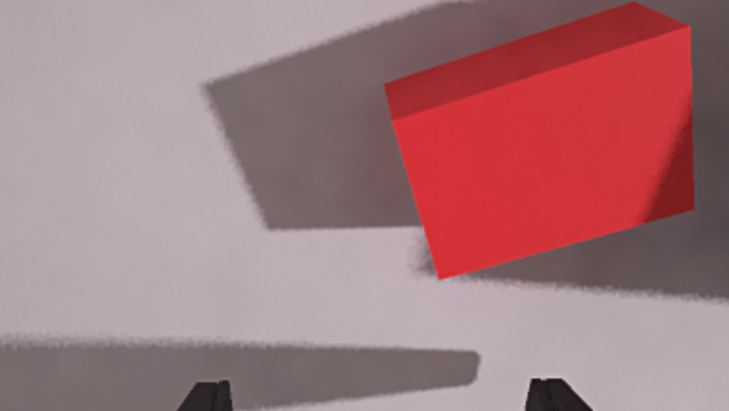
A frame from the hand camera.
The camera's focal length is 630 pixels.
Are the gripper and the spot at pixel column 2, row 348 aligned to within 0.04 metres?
No.
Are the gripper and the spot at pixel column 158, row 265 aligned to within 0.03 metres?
No.
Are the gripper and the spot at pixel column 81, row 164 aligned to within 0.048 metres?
No.
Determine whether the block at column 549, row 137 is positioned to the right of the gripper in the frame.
Yes.
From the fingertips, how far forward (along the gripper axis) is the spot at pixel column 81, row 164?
Around 0.009 metres to go.
